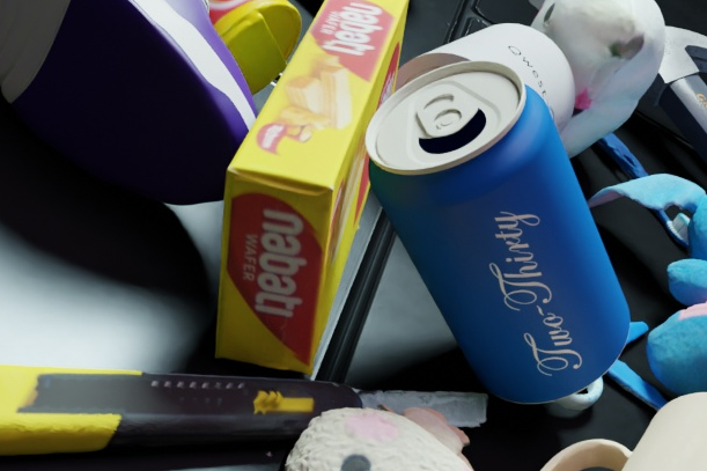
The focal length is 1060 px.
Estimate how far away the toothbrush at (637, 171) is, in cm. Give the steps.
Opposite edges: (602, 137), (687, 242)
Real size across the line of sight ≈ 9.5 cm
Size in the image = √((687 - 602)² + (242 - 137)²) = 135 px
Distance = focal length × real size / size in the image = 1060 × 9.5 / 135 = 74.6 cm
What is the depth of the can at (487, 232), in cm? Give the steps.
Opposite edges: (424, 74), (582, 390)
Real size across the line of sight ≈ 15.4 cm
Size in the image = √((582 - 424)² + (390 - 74)²) = 353 px
Distance = focal length × real size / size in the image = 1060 × 15.4 / 353 = 46.2 cm
